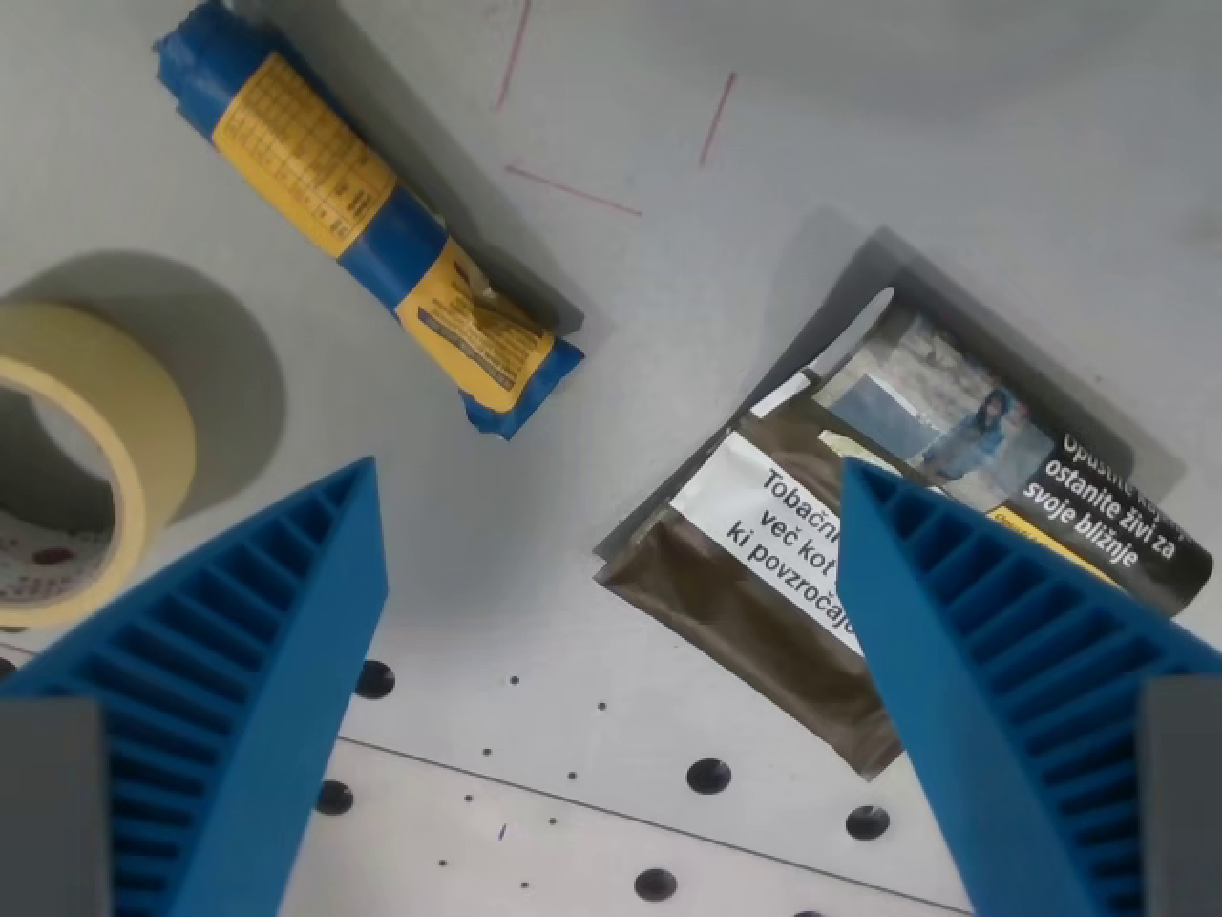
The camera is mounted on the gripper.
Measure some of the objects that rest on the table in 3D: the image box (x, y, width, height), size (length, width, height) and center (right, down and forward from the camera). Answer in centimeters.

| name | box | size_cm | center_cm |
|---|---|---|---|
| brown tobacco pouch | [596, 397, 320, 382] | [13.5, 10.1, 1.5] | [8.0, 4.6, 41.8] |

